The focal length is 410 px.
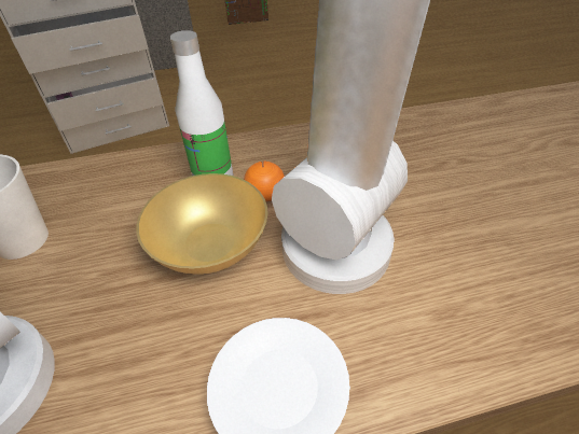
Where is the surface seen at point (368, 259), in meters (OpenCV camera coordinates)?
(0.094, 0.050, 0.488)

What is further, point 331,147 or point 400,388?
point 400,388

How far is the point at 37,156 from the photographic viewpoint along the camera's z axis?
2240mm

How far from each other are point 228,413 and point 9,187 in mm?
352

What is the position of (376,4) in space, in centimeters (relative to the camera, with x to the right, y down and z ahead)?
(5.9, -14.3, 27.1)

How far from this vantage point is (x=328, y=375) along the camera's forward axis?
42.0 centimetres

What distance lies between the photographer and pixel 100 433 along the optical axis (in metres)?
0.40

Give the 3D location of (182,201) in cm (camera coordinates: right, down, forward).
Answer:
(-14.7, -2.1, 57.2)

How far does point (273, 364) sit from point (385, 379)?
0.12 metres

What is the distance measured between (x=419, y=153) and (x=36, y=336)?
58.2cm

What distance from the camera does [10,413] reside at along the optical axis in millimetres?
386

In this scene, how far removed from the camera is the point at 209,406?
1.308 ft

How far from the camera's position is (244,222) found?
56.5 cm

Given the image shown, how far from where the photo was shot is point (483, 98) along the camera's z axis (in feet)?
2.58

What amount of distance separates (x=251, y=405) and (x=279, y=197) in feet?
0.69

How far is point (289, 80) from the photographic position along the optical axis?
2745 mm

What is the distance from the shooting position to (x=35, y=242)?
550 mm

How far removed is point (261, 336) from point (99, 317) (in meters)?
0.19

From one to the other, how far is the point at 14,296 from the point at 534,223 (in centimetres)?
68.0
